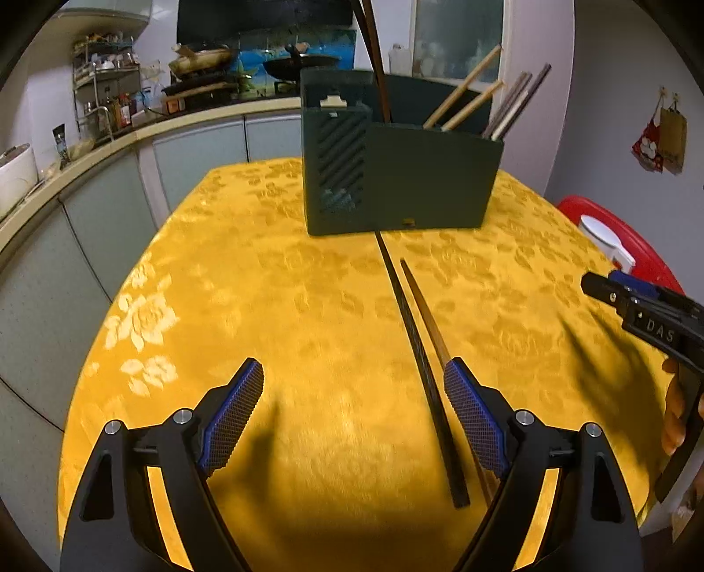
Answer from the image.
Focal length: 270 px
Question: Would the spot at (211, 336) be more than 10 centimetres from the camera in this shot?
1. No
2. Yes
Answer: 2

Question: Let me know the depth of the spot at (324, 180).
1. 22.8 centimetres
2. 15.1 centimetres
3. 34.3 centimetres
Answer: 1

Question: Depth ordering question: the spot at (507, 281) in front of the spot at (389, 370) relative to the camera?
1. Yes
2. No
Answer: 2

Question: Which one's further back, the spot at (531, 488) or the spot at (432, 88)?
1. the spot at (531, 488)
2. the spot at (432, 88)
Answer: 2

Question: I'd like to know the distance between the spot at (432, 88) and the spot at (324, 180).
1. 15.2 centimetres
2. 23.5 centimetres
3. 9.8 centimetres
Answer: 1

